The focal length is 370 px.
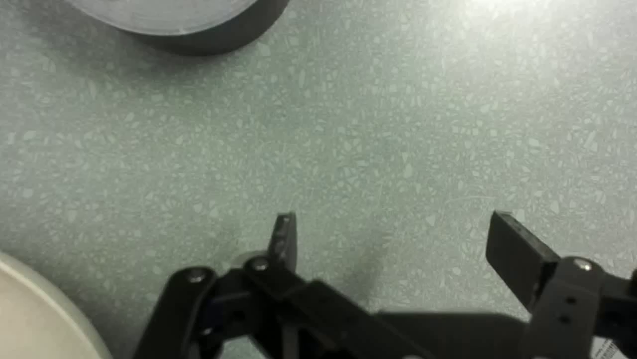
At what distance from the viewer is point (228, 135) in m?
0.201

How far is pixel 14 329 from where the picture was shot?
202mm

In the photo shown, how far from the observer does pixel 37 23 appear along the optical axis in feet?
0.613

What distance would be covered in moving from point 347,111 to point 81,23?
0.475 ft

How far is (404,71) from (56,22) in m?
0.183

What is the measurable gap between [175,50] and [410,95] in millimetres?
125

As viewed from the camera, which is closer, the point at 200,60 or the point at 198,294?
the point at 198,294

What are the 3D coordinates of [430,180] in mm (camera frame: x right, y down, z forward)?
(64, 0, 211)

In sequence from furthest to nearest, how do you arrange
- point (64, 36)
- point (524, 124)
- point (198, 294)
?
point (524, 124), point (64, 36), point (198, 294)

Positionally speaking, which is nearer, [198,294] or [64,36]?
[198,294]

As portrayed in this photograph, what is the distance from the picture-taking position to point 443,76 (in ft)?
0.665

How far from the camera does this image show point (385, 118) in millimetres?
204

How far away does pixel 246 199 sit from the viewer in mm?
207

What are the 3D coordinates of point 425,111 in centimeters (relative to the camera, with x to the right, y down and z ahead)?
(5.9, -3.9, 20.5)

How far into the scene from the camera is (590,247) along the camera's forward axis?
0.732ft

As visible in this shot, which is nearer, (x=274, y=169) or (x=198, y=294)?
(x=198, y=294)

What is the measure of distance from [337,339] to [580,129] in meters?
0.208

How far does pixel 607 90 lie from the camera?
0.686 ft

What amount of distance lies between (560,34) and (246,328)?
220mm

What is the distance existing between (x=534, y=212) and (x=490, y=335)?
15.7cm

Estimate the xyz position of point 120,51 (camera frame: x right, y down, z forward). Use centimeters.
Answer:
(-10.5, -6.8, 19.1)

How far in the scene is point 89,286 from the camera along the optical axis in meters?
0.210

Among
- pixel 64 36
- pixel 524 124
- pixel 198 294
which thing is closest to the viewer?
pixel 198 294
